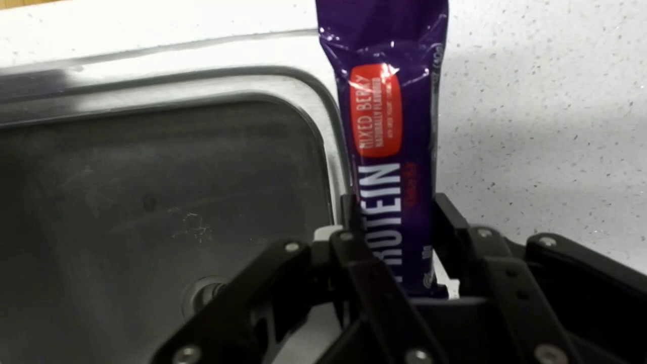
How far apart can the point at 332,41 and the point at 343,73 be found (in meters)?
0.01

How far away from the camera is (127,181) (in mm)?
444

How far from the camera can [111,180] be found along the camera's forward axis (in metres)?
0.44

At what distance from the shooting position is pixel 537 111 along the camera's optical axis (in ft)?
0.86

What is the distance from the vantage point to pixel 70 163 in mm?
438

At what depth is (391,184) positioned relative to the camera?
14.5cm

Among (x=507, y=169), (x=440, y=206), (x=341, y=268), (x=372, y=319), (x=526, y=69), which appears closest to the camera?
(x=372, y=319)

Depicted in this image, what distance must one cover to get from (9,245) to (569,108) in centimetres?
54.5

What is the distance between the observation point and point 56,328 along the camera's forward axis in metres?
0.45

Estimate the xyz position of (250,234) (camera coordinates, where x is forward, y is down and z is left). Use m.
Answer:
(0.454, 0.069, 0.093)

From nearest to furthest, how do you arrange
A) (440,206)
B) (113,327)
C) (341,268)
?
(341,268)
(440,206)
(113,327)

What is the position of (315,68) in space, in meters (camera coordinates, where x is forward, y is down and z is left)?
(0.262, -0.078, 0.008)

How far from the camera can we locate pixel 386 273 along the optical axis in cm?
9.9

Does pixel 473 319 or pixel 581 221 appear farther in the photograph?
pixel 581 221

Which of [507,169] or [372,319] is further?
[507,169]

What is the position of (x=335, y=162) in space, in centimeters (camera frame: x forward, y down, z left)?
(28.5, -1.2, -0.7)

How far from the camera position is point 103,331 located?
503 millimetres

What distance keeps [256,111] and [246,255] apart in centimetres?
18.4

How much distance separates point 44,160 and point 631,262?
1.946 ft

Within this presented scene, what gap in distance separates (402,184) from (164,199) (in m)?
0.38

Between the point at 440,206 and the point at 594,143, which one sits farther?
the point at 594,143

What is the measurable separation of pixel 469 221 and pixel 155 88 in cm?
26.2

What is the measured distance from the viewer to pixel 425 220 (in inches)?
5.95
